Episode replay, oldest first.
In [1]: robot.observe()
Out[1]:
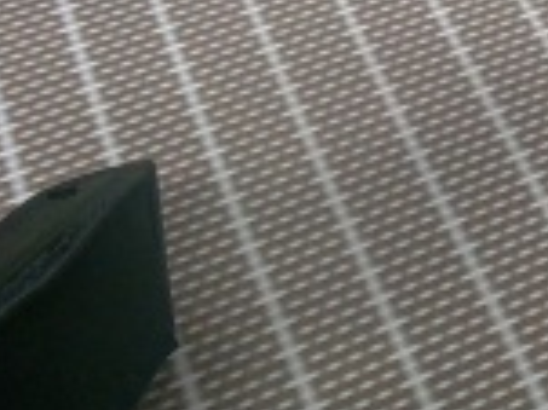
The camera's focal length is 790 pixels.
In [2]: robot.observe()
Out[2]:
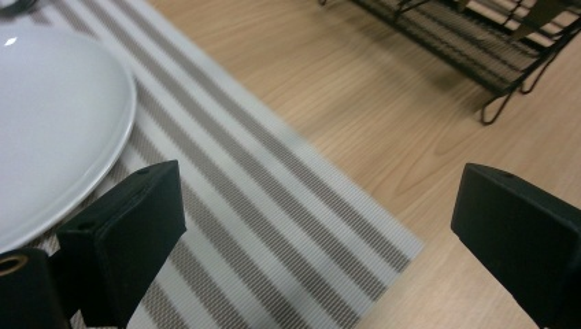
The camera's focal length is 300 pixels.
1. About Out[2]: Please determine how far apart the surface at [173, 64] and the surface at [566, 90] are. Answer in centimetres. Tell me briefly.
Roughly 34.8 centimeters.
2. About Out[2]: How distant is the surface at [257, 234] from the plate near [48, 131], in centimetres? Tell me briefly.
16.4 centimeters
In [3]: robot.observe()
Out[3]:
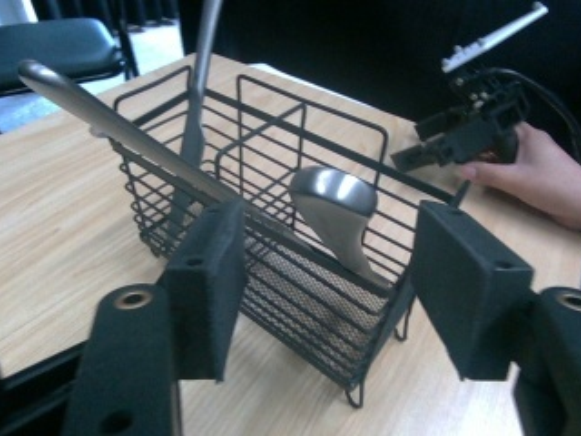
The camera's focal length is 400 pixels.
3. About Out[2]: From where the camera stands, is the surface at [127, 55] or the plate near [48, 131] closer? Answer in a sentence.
It's the plate near [48, 131].
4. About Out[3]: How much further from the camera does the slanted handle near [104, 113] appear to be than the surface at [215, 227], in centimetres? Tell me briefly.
Approximately 3.8 centimeters.
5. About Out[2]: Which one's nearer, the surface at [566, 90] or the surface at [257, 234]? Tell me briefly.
The surface at [257, 234], it seems.
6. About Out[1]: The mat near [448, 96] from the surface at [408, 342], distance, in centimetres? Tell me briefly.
Looks like 3.7 centimeters.
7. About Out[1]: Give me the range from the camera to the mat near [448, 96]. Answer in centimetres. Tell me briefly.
11.3 centimeters.
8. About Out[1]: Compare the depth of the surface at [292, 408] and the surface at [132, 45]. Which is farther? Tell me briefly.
Probably the surface at [132, 45].
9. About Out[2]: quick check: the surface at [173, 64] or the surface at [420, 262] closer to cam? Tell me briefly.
the surface at [420, 262]
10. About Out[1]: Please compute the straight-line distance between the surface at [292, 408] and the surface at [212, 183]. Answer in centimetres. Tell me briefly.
3.3 centimeters
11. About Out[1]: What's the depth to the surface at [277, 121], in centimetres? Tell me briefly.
Somewhere near 11.6 centimeters.
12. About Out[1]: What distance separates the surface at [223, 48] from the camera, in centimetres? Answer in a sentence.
It's about 12.2 centimeters away.
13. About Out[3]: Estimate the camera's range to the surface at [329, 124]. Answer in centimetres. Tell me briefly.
About 51.4 centimeters from the camera.
